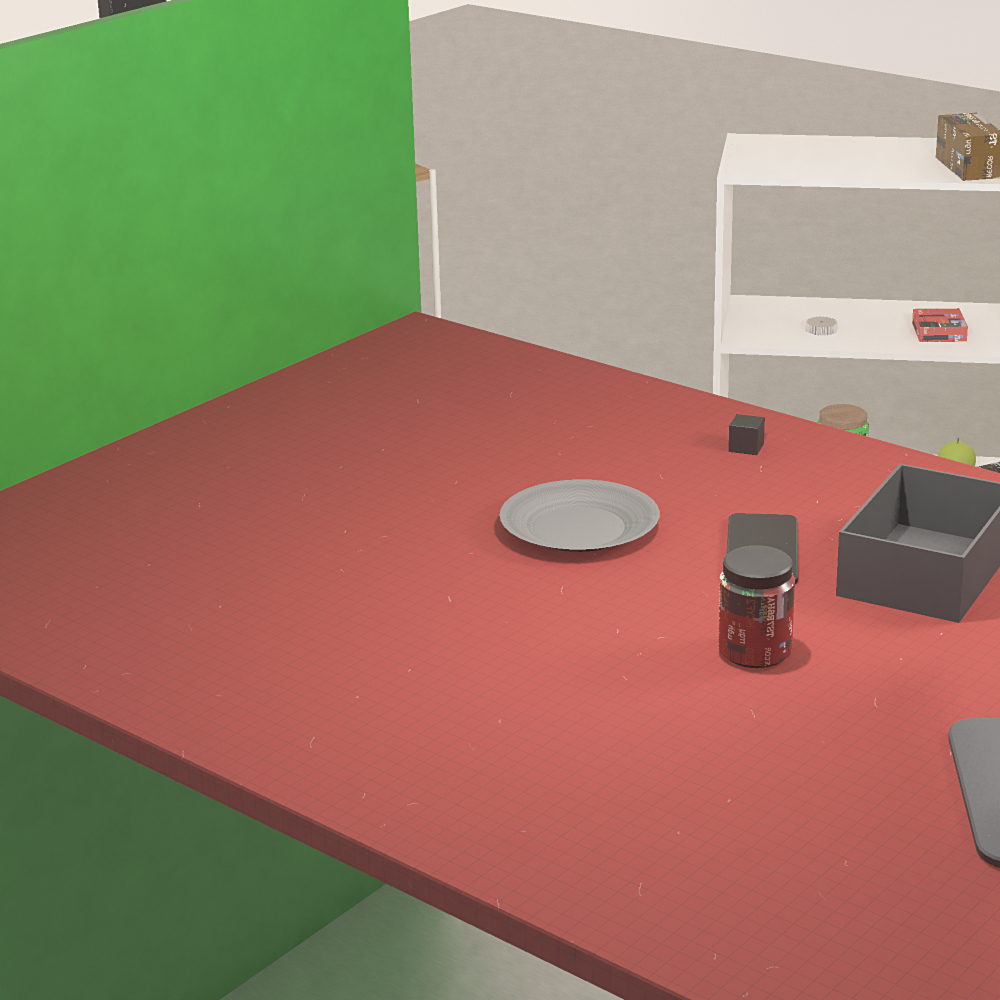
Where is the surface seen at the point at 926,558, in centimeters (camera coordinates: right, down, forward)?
(41.1, 5.6, 209.4)

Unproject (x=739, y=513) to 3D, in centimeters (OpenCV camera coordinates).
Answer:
(25.5, 1.4, 231.5)

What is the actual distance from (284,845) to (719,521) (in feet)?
3.19

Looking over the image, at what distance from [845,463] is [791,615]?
457mm

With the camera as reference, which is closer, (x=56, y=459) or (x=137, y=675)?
(x=137, y=675)

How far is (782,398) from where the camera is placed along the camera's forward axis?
4813 millimetres

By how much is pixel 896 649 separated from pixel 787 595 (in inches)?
5.27

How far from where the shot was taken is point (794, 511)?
2.33 meters

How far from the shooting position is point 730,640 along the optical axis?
2.03m

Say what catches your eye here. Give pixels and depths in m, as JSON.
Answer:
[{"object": "jar", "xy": [756, 606], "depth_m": 2.001}, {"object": "plate", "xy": [579, 514], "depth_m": 2.331}]

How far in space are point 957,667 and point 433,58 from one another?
589.1cm

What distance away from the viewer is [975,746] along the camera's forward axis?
1.89 meters

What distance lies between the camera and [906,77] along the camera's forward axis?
7.25 metres

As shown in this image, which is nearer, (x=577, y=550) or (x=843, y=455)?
(x=577, y=550)

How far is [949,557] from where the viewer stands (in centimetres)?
208.1

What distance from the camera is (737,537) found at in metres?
2.26

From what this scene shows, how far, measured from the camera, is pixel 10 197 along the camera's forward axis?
91.90 inches
